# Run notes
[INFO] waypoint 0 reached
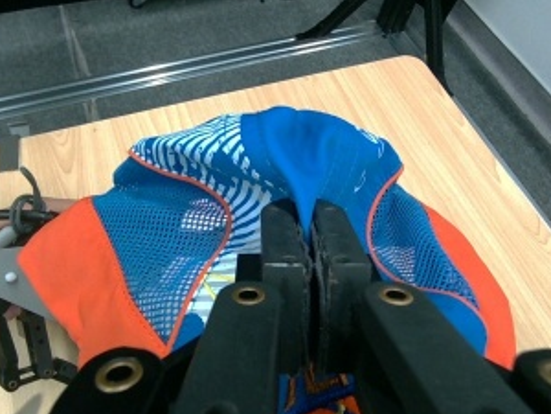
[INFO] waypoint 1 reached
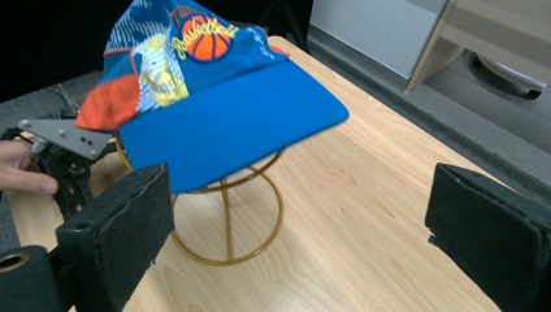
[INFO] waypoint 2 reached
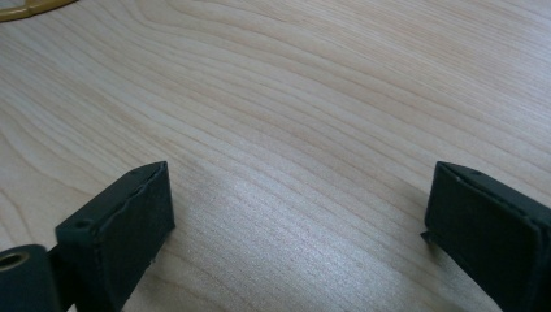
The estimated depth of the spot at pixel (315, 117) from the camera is 0.1 metres.
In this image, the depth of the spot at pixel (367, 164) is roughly 0.1 metres.
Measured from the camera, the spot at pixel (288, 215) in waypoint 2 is 0.1 metres away.
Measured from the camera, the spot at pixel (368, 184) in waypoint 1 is 0.4 metres away.
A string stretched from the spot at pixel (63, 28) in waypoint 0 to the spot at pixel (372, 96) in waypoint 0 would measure 1.3 metres.
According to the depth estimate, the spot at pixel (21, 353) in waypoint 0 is 0.3 metres from the camera.
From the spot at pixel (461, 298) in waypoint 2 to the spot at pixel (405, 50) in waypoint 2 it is 0.1 metres.
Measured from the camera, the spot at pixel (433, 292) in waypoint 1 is 0.3 metres away.
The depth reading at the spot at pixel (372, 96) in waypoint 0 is 0.5 metres.
